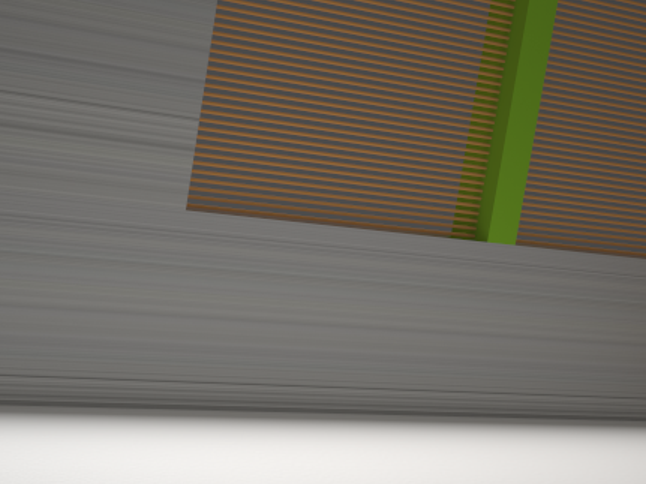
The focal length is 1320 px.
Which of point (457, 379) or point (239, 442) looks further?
point (457, 379)

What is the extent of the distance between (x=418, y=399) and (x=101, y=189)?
1.52m

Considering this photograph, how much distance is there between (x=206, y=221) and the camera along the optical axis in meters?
4.33

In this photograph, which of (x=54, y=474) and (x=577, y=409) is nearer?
(x=54, y=474)

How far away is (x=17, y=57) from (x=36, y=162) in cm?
32

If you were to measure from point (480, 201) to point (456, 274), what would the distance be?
31 centimetres

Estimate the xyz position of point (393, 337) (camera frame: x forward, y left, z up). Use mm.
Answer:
(4825, -250, -345)

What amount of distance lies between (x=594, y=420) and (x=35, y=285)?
248cm

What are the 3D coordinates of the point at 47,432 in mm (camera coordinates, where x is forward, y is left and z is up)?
(3827, 807, -558)

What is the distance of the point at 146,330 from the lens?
14.0ft

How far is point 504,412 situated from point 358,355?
0.74 meters

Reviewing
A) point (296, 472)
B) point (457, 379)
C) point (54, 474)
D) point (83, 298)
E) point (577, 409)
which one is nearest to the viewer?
point (54, 474)

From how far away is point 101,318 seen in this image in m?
4.18

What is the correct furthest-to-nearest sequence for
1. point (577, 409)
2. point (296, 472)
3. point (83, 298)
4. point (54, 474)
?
point (577, 409) → point (83, 298) → point (296, 472) → point (54, 474)

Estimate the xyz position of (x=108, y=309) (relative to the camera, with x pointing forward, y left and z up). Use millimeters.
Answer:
(4189, 684, -215)

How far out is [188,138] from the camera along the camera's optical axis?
424cm

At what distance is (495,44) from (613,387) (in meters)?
1.51

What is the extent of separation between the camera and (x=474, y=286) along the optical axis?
196 inches

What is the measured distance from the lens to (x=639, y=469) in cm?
469

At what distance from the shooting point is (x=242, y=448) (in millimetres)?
4030

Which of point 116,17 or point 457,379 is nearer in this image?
point 116,17

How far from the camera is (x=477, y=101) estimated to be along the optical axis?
510cm

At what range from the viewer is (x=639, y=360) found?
18.1ft
